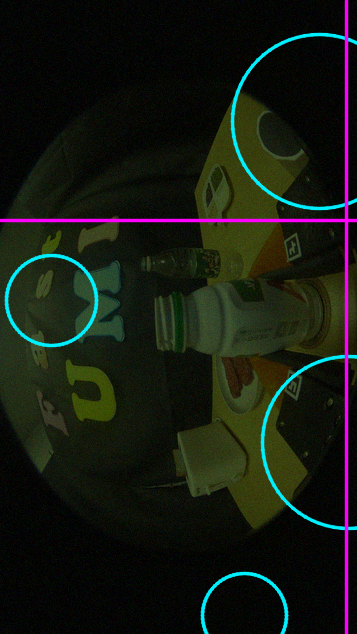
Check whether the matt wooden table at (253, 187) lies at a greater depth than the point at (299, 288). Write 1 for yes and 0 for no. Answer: 1
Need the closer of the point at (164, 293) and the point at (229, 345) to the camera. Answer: The point at (229, 345).
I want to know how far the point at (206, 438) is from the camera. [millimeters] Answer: 329 mm.
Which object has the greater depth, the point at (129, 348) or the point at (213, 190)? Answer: The point at (129, 348).
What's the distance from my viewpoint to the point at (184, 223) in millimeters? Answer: 694 mm.
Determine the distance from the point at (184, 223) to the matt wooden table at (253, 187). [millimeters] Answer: 555 mm.
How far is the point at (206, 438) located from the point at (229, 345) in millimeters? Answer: 394 mm.
